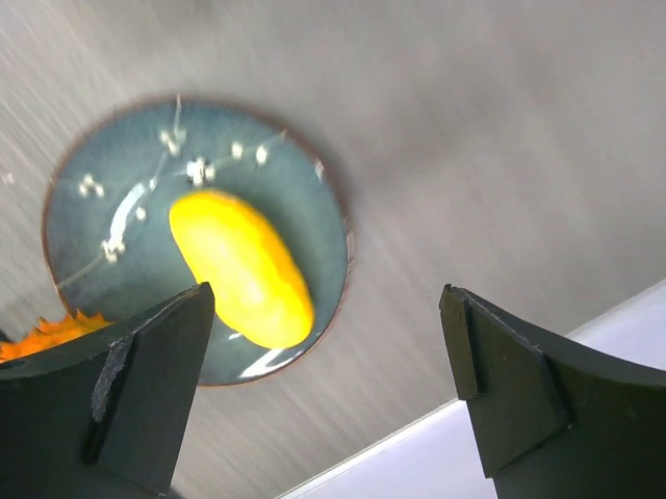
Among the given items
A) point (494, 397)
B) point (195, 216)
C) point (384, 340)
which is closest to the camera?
point (494, 397)

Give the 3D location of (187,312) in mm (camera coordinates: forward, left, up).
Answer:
(126, 46, -20)

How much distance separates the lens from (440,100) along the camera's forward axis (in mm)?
285

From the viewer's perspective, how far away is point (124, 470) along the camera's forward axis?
89 millimetres

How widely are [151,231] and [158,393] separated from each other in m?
0.214

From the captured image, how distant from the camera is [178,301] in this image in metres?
0.123

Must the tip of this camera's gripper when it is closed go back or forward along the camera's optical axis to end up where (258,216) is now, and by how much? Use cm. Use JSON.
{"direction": "forward", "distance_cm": 12.0}

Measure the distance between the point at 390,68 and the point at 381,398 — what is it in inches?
10.66

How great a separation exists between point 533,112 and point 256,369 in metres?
0.283

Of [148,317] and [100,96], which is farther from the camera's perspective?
[100,96]

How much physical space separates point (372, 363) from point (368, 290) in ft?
0.225

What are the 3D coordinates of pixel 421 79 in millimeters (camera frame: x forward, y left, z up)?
(280, -60, 117)

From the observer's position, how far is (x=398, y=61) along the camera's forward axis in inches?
10.86

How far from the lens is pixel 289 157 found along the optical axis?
0.906ft

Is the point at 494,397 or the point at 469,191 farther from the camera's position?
the point at 469,191

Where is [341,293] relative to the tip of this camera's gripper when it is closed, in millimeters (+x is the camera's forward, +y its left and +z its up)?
(162, -8, -16)

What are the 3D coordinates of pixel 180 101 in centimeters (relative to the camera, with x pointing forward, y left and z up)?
(25.8, 9.8, 9.4)

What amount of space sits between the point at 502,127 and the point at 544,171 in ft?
0.159

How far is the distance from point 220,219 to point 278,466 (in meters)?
0.257

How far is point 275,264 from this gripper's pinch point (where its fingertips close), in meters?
0.120

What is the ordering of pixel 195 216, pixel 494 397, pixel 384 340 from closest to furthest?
pixel 494 397 → pixel 195 216 → pixel 384 340

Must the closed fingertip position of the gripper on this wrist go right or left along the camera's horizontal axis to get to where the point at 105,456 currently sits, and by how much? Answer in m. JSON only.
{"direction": "left", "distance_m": 0.044}

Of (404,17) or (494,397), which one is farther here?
(404,17)

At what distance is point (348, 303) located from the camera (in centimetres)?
33.1

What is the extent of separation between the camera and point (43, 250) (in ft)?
1.001

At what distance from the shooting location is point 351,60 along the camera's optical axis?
275mm

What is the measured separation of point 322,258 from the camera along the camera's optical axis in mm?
301
